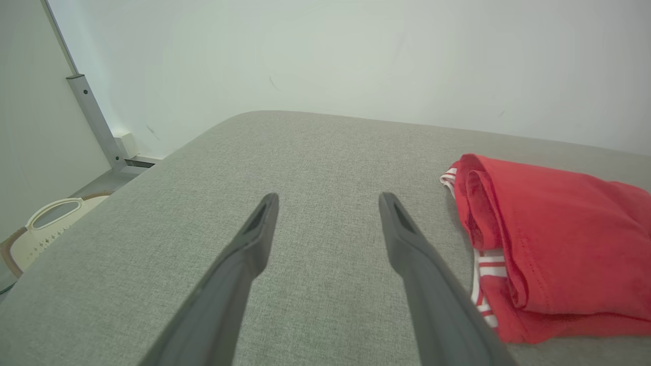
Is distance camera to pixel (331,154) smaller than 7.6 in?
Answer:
No.
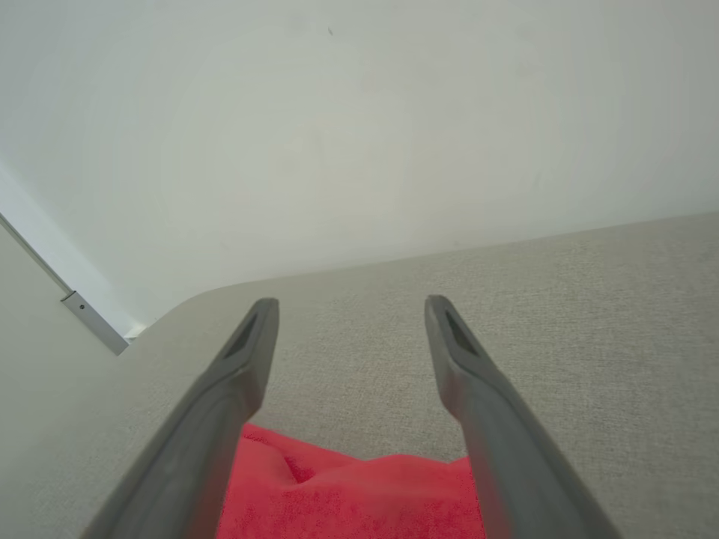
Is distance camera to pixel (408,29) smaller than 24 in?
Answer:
Yes.
